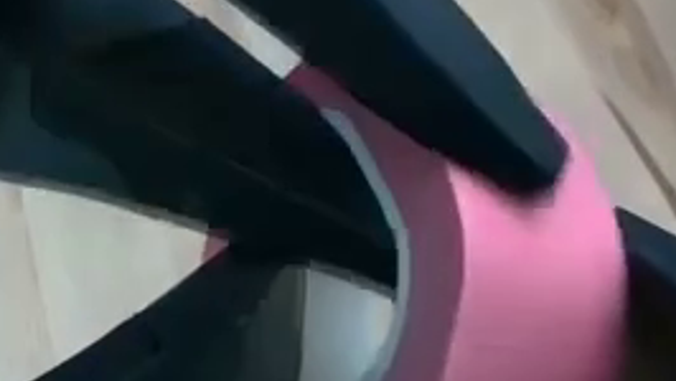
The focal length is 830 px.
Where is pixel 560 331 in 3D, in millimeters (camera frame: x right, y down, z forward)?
(23, 14, 85)

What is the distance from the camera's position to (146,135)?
90 mm

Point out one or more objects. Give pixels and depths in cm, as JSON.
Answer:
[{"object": "roll", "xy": [507, 323], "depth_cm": 8.3}]

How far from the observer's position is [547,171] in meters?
0.084

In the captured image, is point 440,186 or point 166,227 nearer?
point 440,186

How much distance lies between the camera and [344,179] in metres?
0.092

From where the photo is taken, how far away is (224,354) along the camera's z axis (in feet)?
0.233

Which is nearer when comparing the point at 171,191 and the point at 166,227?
the point at 171,191

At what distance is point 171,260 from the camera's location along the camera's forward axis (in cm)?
25.0

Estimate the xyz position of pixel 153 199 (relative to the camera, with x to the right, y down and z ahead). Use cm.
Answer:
(-2.0, 0.1, 9.3)

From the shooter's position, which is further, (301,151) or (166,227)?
(166,227)

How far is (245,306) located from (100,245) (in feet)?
0.623

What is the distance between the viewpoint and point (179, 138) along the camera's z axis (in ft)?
0.293

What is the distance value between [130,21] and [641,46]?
166 millimetres

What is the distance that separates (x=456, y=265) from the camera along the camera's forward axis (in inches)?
3.23

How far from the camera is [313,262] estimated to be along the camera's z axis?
94 mm

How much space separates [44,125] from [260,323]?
33 mm
